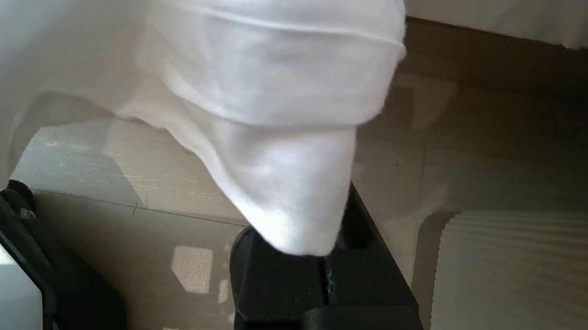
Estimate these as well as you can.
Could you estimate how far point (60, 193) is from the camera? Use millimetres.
about 619 millimetres
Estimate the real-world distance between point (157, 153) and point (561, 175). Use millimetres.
about 790 millimetres
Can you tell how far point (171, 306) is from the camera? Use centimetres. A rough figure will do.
about 62 centimetres
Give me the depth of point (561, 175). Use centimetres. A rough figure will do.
about 69 centimetres
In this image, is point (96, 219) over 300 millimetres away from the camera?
yes
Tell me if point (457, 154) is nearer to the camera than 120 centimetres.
yes
